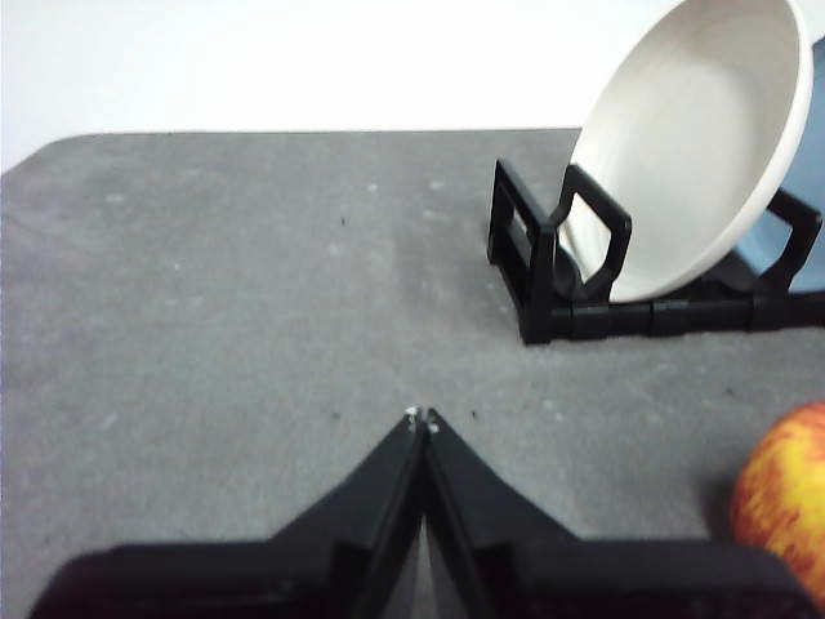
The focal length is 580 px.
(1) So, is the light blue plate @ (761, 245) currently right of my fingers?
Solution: yep
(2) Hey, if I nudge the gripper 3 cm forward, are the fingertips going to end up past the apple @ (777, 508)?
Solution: nope
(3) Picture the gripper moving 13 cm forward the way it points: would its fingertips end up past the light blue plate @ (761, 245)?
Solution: nope
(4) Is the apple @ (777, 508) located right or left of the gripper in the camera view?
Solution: right
